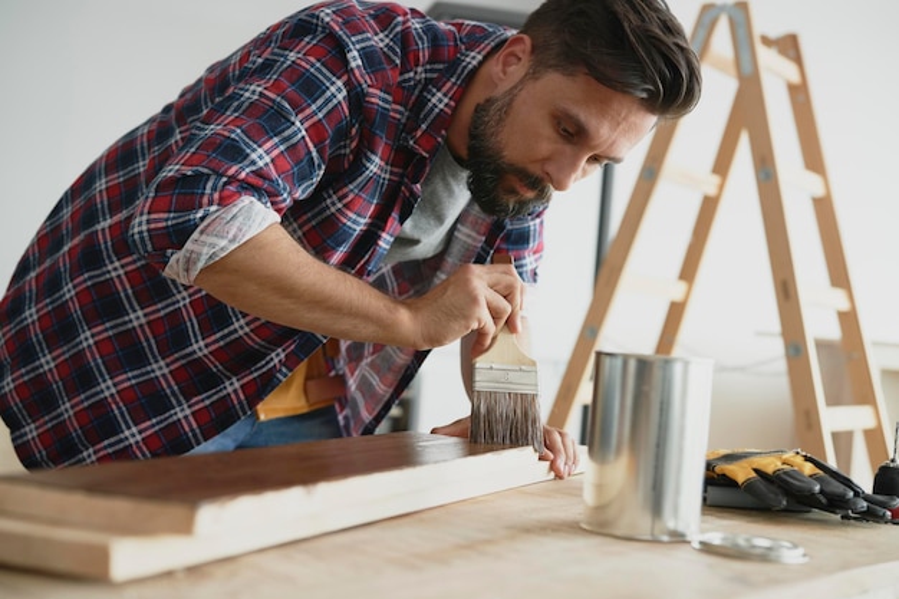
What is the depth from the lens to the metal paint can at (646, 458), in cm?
90.2
